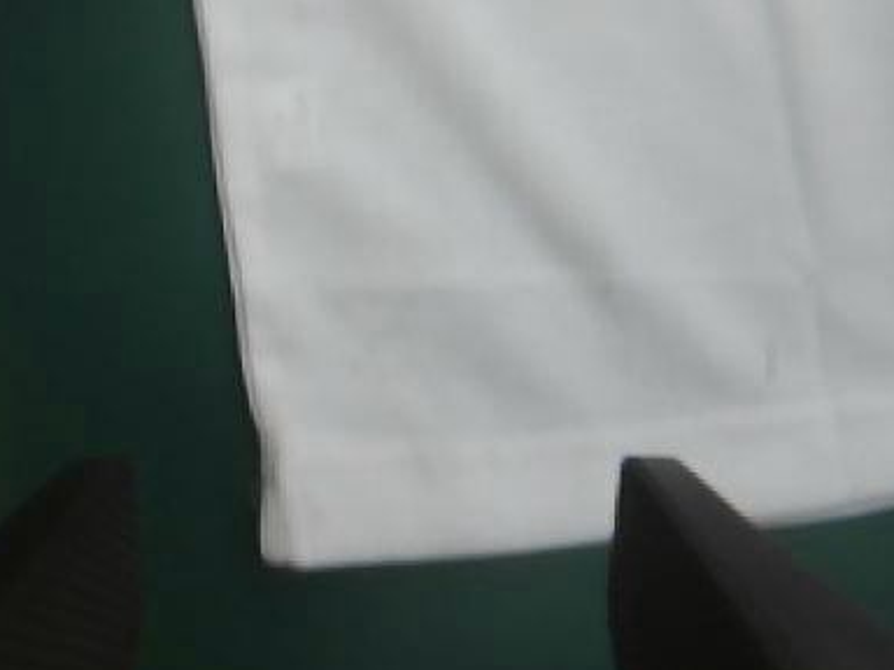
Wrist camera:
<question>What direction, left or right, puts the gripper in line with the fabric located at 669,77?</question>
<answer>Right, no doubt.</answer>
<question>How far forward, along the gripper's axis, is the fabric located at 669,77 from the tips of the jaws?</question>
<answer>About 16.3 centimetres.</answer>
